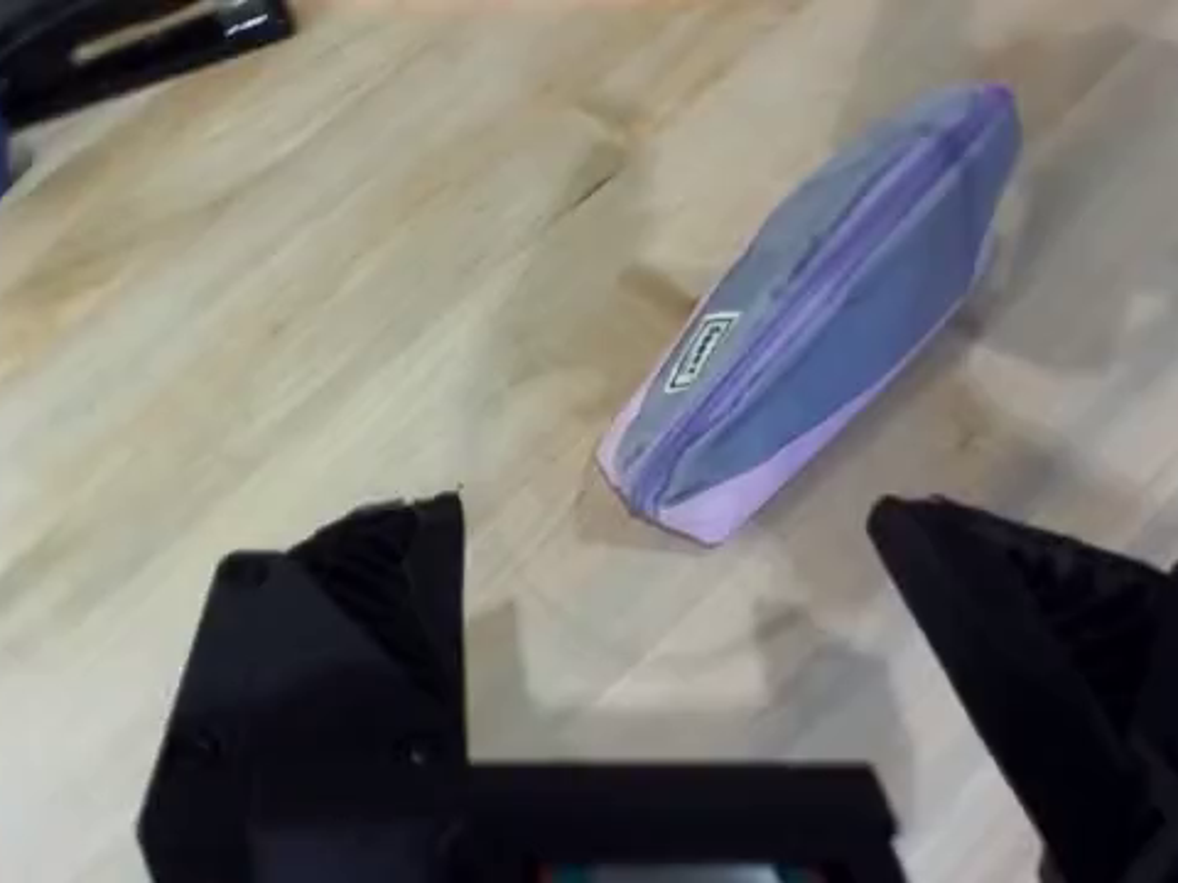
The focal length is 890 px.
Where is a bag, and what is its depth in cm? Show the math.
Pixel: (818, 310)
Endpoints: (630, 509), (1014, 103)
Apparent size = sqrt((1014 - 630)^2 + (509 - 103)^2) = 559 px
Real size ≈ 21.8 cm
Distance from the camera = focal length * real size / apparent size = 890 * 21.8 / 559 = 34.7 cm
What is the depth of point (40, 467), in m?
0.44
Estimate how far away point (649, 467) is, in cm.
35.2
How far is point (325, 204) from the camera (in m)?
0.47
